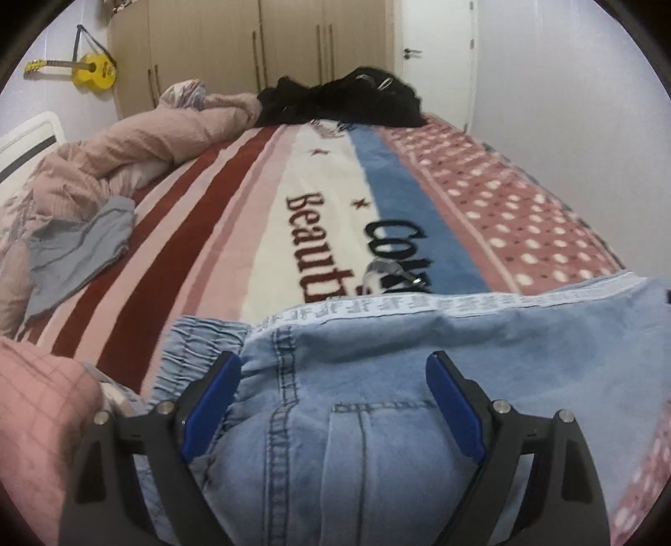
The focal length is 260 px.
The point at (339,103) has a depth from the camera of 676 mm.
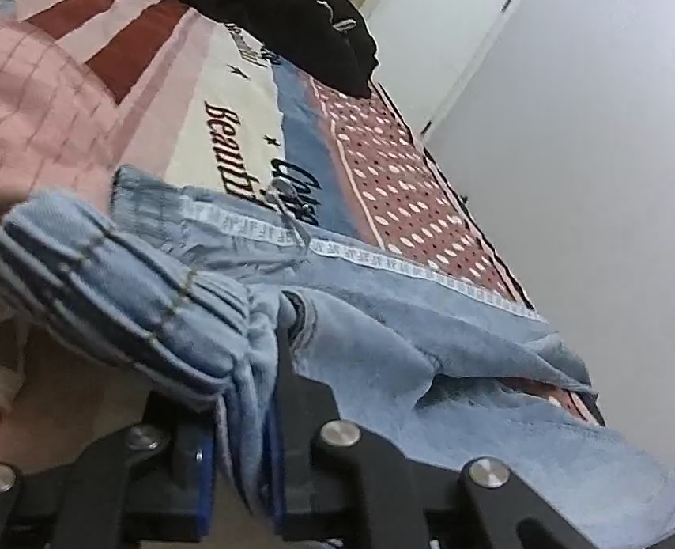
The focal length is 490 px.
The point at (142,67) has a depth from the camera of 581 mm.
